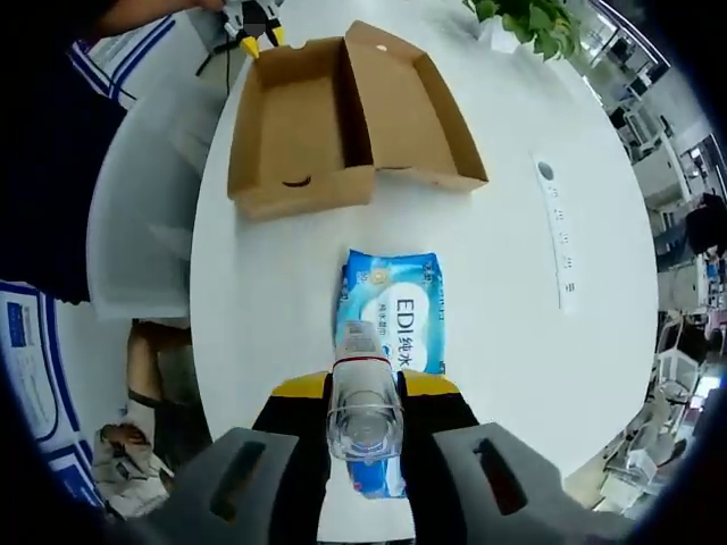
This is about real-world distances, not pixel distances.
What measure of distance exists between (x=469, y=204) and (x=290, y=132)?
11.37 inches

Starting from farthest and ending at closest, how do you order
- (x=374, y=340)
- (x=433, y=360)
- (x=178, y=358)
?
(x=178, y=358), (x=433, y=360), (x=374, y=340)

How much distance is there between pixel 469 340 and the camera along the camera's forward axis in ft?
0.920

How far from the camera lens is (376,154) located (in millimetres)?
217

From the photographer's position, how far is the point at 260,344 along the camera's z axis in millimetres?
277

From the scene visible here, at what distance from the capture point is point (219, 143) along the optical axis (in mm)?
317

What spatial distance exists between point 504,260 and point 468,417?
0.942ft

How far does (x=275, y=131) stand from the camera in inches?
12.35

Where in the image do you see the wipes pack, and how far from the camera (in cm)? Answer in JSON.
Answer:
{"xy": [390, 308], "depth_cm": 24.8}

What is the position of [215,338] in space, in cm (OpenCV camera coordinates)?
(-20.8, 9.9, 27.6)

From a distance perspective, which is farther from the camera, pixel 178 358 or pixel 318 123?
pixel 178 358

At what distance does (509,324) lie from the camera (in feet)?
0.929

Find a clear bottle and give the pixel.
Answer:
(364, 413)

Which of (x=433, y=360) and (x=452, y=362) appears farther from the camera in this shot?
(x=452, y=362)

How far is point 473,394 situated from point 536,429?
0.182 metres

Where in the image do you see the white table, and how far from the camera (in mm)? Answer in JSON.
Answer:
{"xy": [510, 295], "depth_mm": 289}

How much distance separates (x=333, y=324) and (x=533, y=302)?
28.8 cm

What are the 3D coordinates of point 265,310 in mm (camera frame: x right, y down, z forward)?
(-126, 54, 283)

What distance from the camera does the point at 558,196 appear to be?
12.28 inches

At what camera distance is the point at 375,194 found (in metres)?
0.305
